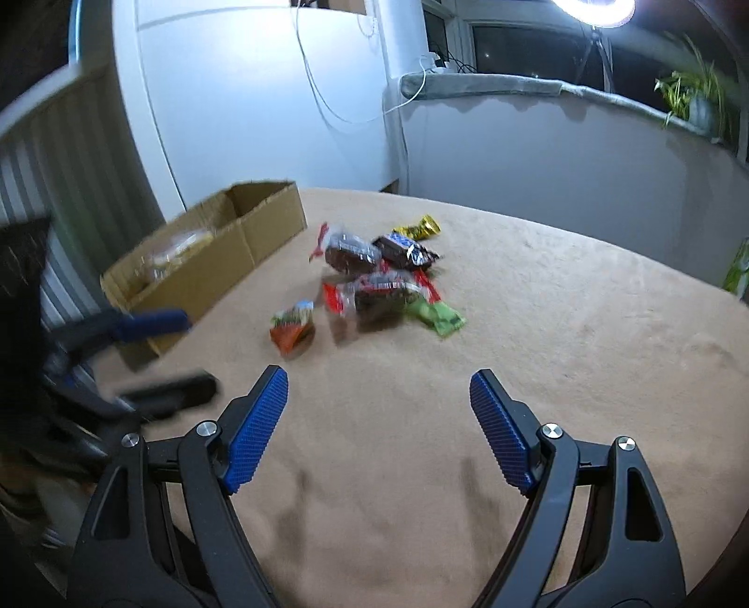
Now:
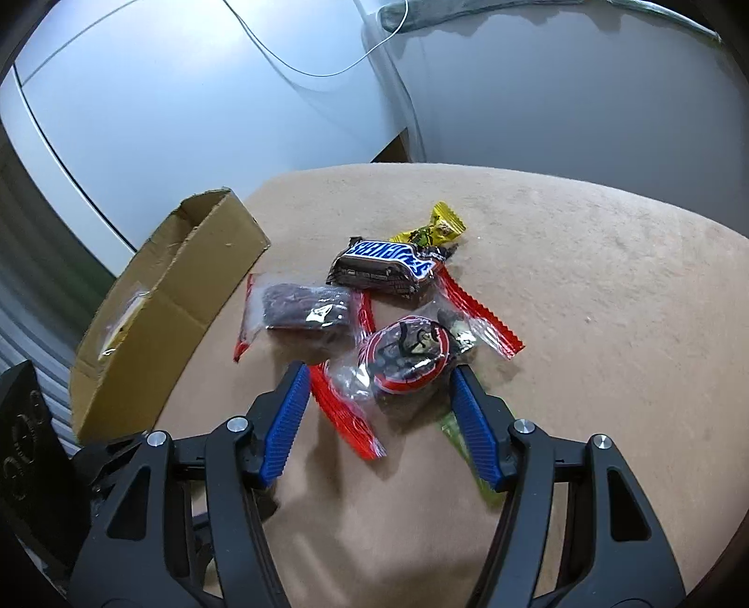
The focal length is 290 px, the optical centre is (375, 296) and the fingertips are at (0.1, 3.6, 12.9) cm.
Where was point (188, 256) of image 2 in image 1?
[263, 212]
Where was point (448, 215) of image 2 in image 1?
[431, 222]
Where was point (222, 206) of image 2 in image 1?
[289, 190]
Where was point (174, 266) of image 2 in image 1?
[254, 214]
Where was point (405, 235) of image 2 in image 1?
[405, 228]
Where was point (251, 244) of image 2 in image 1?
[296, 222]
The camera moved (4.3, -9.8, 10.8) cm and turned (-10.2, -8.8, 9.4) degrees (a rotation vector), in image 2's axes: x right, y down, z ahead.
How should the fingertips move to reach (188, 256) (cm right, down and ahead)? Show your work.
Match in image 1: (263, 212)
Lens distortion: too large to triangulate
Depth by eye ~ 18.1 cm
Right of the camera ~ -13.8 cm
Down from the camera ~ -3.0 cm
Offset = (right, down, depth) - fingertips = (-13.8, -3.0, 18.1) - (0.1, 3.6, 12.9) = (-13.9, -6.6, 5.2) cm
Between the fingers? no
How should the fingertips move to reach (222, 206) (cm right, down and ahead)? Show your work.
Match in image 1: (289, 190)
Lens distortion: too large to triangulate
Depth by eye ~ 19.9 cm
Right of the camera ~ -12.1 cm
Down from the camera ~ -7.1 cm
Offset = (right, down, depth) - fingertips = (-12.1, -7.1, 19.9) - (0.1, 3.6, 12.9) = (-12.2, -10.7, 7.0) cm
Between the fingers? no
